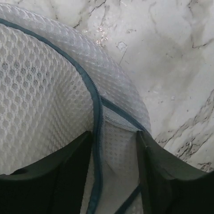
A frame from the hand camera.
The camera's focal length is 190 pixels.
Guess how far the laundry bag at (x=13, y=89) is from the lens.
(A) 27 centimeters
(B) 8 centimeters
(C) 14 centimeters
C
left or right to line up w/ the laundry bag at (x=13, y=89)?
(A) right
(B) left
B
